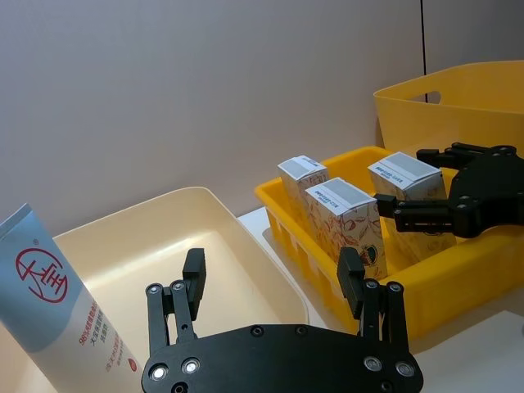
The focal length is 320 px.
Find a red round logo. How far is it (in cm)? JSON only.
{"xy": [38, 268], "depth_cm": 19.5}
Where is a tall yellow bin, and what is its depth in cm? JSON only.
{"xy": [479, 110], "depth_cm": 32.9}
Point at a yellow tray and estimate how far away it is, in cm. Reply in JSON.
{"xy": [476, 270], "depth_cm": 23.0}
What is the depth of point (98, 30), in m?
0.38
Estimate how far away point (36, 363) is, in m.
0.18
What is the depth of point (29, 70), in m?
0.37
